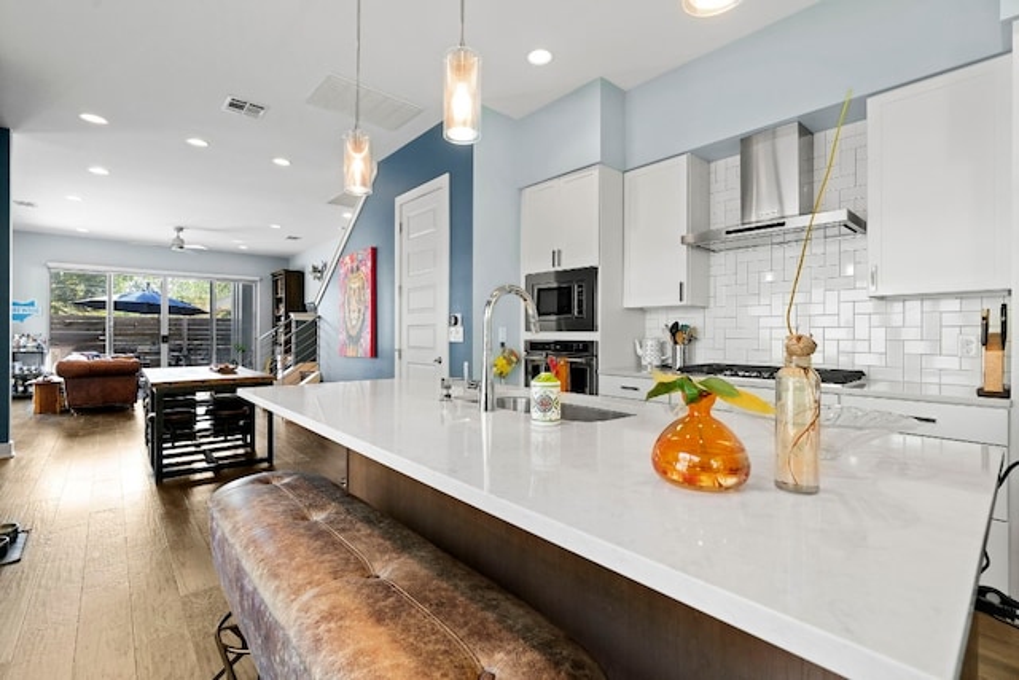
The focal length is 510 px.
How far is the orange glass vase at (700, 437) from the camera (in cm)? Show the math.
Edges: (687, 404), (736, 489)
Actual size: about 16.2 cm
Apparent size = sqrt((736 - 687)^2 + (489 - 404)^2) = 98 px
Depth = focal length * actual size / apparent size = 510 * 16.2 / 98 = 84.3 cm
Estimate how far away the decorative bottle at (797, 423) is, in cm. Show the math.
Edges: (799, 333), (796, 493)
Actual size: about 25.1 cm
Apparent size = sqrt((799 - 796)^2 + (493 - 333)^2) = 160 px
Depth = focal length * actual size / apparent size = 510 * 25.1 / 160 = 80.0 cm
